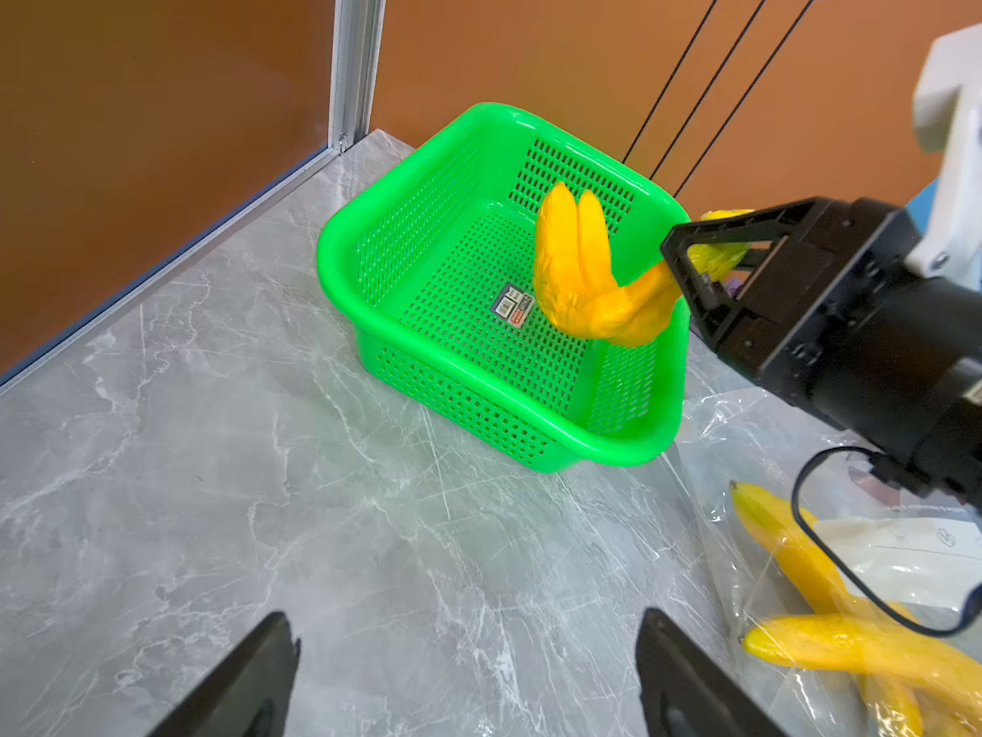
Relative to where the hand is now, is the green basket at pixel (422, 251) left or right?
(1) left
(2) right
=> 1
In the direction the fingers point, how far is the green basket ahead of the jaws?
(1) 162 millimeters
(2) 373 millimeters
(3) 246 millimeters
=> 2
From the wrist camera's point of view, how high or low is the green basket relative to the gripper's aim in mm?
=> up by 3 millimeters
